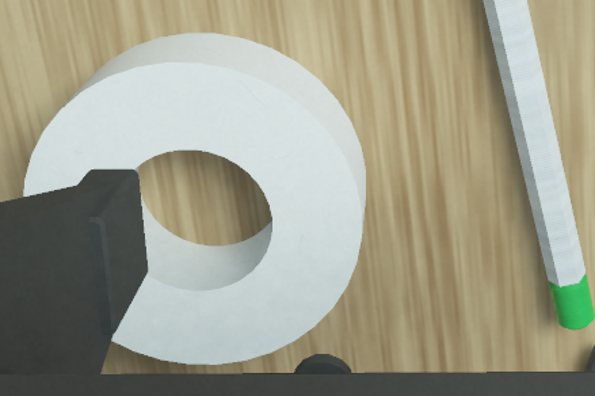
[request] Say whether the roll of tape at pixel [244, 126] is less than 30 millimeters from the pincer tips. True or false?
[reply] False.
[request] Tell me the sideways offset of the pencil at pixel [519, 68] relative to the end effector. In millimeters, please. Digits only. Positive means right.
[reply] 10
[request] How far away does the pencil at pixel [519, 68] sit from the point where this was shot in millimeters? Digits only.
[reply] 209
